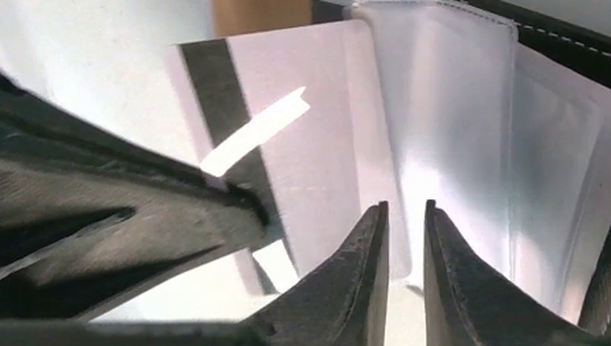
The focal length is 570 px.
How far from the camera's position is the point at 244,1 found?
158mm

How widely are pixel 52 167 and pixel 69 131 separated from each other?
0.62 inches

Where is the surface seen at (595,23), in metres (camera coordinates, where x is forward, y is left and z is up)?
(0.110, -0.061, 0.032)

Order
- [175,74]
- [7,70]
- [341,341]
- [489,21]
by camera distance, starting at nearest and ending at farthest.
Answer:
1. [341,341]
2. [489,21]
3. [175,74]
4. [7,70]

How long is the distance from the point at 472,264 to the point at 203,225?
0.095m

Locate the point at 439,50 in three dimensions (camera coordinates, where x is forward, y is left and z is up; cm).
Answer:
(13.3, -3.2, 2.9)

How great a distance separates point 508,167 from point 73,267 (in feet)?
0.418

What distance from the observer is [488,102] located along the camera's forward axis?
0.128 metres

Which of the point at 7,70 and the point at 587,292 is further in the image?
the point at 7,70

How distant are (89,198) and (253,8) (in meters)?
0.068

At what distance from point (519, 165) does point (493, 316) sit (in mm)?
66

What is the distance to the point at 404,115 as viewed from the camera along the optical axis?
148 millimetres

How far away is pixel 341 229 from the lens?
173mm

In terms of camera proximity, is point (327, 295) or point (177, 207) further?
point (177, 207)

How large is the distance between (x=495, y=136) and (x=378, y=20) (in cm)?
4.1

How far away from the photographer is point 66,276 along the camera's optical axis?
0.181 metres

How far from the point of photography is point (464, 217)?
0.147m

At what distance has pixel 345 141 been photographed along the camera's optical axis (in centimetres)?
15.8

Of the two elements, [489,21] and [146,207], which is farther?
[146,207]

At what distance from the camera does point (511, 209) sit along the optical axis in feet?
0.451

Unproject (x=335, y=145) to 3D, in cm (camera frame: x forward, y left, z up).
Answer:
(15.9, -0.9, 0.8)

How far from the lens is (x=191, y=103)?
0.163 m

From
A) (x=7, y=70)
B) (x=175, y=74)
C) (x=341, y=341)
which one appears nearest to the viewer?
(x=341, y=341)
